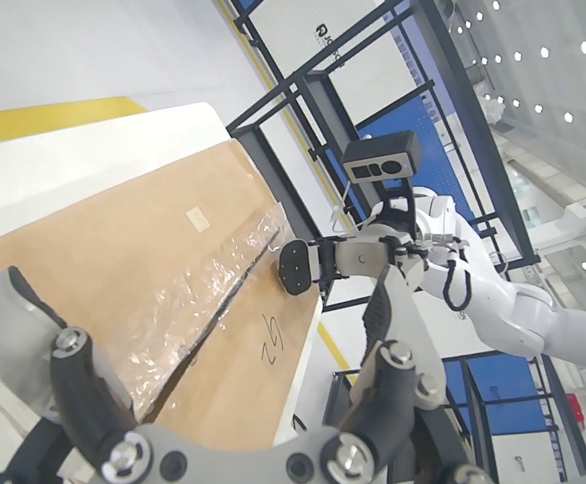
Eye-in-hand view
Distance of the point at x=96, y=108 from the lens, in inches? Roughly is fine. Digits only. 44
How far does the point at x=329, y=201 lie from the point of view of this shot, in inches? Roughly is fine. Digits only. 124
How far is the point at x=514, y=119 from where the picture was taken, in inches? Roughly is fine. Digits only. 202
